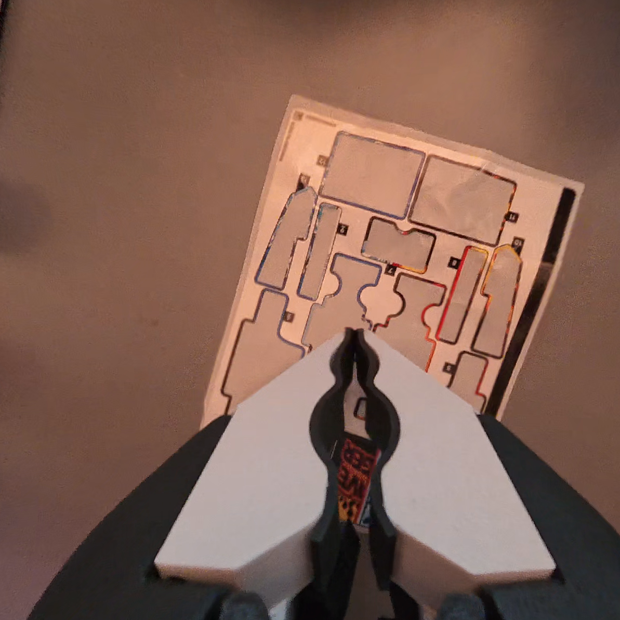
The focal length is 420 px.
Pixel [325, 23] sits 6.5 in from the camera.
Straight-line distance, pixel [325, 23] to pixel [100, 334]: 5.5 in.
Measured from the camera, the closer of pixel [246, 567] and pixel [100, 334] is pixel [246, 567].
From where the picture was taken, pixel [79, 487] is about 6.7 in away.
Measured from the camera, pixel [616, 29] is 5.7 in away.
